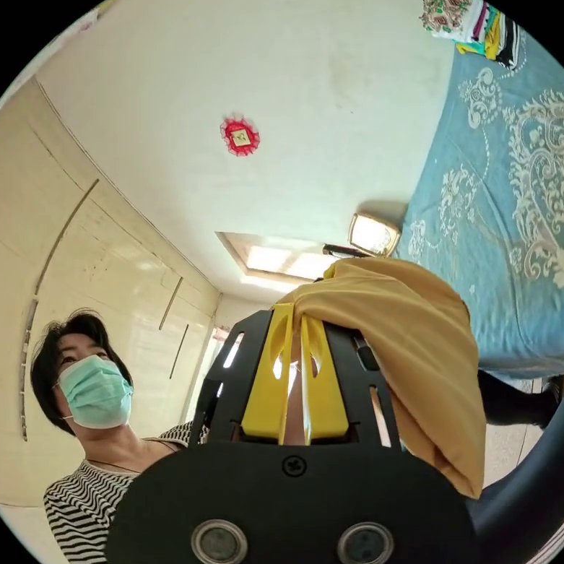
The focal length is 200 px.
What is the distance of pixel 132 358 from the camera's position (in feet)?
7.930

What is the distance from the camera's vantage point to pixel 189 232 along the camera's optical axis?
2591 mm

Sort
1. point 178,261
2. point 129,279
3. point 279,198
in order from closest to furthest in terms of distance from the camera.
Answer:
point 279,198 < point 129,279 < point 178,261

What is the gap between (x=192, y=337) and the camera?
3761 millimetres

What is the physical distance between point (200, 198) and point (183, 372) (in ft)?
10.703

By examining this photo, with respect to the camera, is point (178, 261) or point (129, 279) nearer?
point (129, 279)

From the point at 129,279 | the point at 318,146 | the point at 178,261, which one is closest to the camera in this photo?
the point at 318,146

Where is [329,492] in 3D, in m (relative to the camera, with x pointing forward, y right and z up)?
(0.031, 0.011, -0.051)

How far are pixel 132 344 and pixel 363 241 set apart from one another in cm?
326.1

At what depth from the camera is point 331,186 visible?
1.438 metres

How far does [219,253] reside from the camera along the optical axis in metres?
2.913

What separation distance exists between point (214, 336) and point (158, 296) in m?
1.620

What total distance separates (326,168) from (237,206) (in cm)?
97.9

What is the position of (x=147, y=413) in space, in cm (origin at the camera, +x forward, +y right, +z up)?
(258.6, -239.5, -214.8)

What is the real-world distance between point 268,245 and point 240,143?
1.376 metres

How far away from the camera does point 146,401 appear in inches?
102.14

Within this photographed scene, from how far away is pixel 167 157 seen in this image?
148.5 centimetres

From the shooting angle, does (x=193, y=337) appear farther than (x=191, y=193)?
Yes

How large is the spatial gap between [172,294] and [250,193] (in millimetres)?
2325

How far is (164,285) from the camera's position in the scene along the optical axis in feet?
9.741

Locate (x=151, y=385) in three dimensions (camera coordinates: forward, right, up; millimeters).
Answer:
(2742, -2263, -1648)

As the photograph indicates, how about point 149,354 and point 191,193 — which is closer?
point 191,193

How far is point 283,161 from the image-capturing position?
4.485ft
